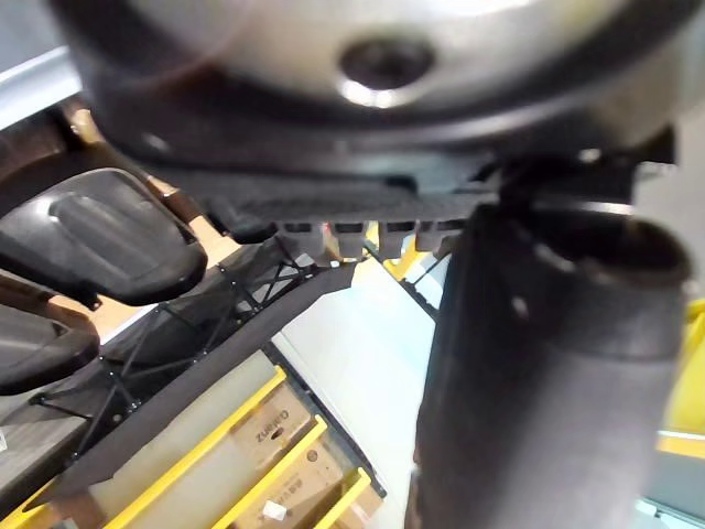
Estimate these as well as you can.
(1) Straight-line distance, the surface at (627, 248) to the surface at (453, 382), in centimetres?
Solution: 3.1 centimetres
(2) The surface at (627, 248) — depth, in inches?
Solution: 1.6 inches
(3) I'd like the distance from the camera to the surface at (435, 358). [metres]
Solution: 0.061 metres
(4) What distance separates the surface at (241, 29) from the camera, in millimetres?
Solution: 38 millimetres
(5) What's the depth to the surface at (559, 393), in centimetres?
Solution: 4.2 centimetres
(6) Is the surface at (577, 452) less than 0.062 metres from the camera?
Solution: Yes
